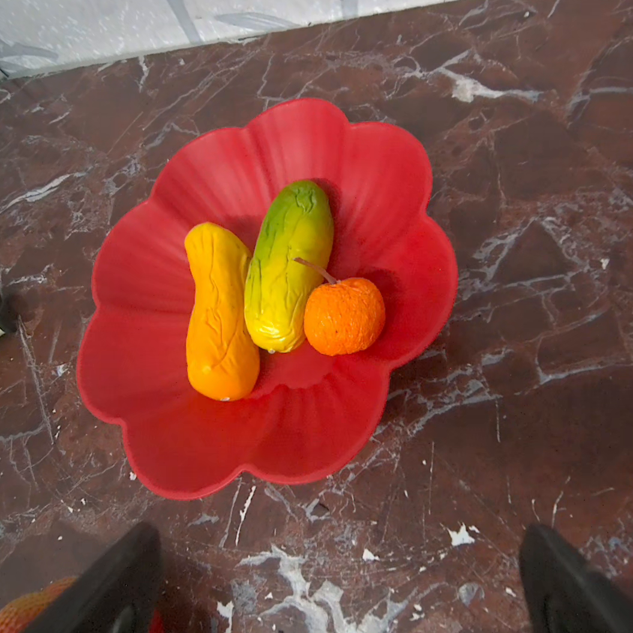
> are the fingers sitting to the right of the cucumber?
Yes.
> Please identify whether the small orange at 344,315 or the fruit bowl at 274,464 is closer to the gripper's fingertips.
The fruit bowl.
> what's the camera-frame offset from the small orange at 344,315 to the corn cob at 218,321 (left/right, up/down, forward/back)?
Left 3.1 inches, down 0.1 inches and forward 1.1 inches.
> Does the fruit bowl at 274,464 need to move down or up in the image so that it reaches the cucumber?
Up.
